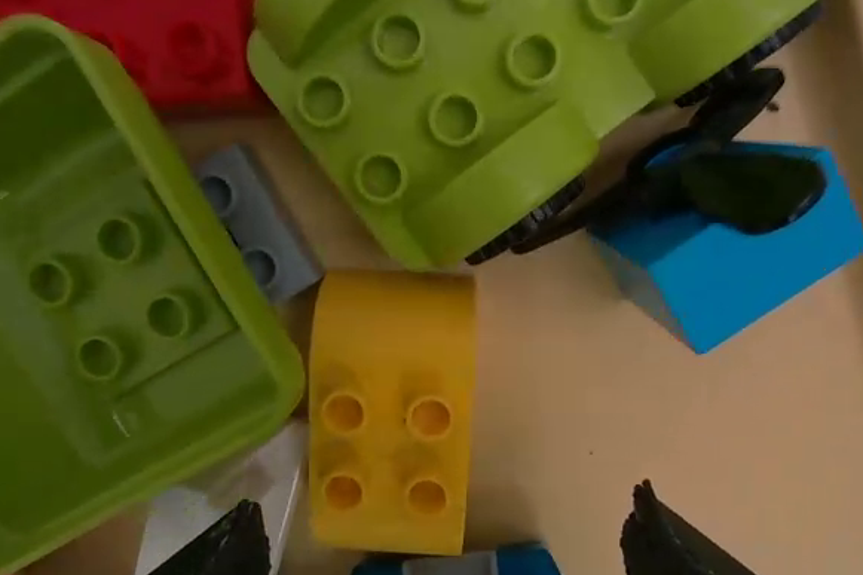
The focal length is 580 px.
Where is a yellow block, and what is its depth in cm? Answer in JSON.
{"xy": [394, 333], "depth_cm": 11.2}
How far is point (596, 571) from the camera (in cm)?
14.0
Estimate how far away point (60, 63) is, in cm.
8.1
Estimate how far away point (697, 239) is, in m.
0.09
